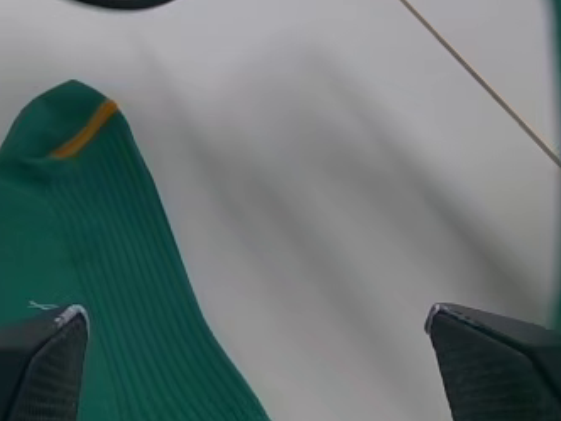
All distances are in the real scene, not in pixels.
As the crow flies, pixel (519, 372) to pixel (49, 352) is 56 mm.
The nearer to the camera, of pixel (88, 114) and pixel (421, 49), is pixel (88, 114).
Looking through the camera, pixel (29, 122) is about 291 mm away.
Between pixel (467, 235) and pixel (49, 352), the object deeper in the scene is pixel (467, 235).
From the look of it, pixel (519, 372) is 78 mm from the camera.
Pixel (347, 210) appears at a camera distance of 295 mm.
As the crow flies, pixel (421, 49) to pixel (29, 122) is 225 mm.
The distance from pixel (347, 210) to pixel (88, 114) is 125 mm.
